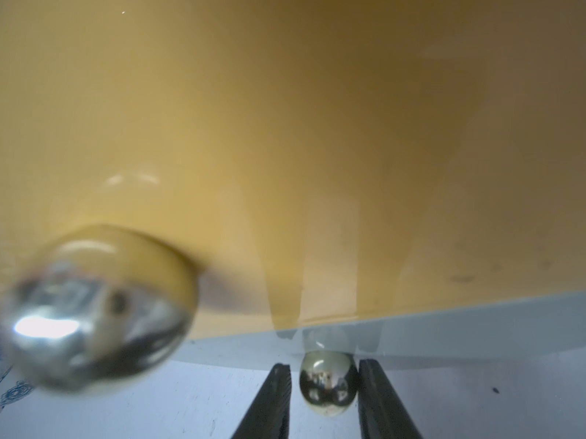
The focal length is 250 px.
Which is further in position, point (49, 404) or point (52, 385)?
point (49, 404)

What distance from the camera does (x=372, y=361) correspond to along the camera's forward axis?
0.283 feet

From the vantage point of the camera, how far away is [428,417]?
4.43 inches

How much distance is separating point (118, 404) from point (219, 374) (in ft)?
0.375

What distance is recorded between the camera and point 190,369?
0.634 ft

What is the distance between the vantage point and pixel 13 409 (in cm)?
32.0

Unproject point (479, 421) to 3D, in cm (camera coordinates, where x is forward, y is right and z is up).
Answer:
(10.3, 8.4, -8.5)

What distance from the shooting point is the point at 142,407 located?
0.198 m

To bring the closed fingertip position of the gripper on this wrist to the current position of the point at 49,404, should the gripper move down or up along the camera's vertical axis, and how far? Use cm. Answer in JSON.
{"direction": "down", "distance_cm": 13.9}

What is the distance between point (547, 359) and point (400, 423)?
0.326 ft

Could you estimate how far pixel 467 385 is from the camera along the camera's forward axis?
111 millimetres

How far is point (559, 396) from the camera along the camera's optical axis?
0.313 ft

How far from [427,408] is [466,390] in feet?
0.066

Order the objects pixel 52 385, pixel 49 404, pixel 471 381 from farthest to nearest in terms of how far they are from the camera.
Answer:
pixel 49 404
pixel 471 381
pixel 52 385

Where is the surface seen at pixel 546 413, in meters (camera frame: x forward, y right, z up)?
(0.095, 0.106, -0.076)

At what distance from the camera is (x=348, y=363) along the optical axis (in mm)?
82

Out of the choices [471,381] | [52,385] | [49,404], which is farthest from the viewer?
[49,404]

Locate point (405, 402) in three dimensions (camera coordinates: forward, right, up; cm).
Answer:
(12.0, 5.8, -8.7)

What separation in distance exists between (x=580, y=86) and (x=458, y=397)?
0.131 metres

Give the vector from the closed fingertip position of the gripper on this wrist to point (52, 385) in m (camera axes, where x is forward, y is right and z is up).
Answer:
(-0.047, -0.053, 0.026)

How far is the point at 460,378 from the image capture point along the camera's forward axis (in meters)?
0.114

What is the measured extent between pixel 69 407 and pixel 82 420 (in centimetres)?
3.9

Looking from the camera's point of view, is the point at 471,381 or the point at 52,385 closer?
the point at 52,385

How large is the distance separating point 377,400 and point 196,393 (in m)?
0.163

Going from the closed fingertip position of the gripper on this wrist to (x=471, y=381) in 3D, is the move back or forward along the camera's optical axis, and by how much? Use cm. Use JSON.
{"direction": "forward", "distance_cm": 1.9}
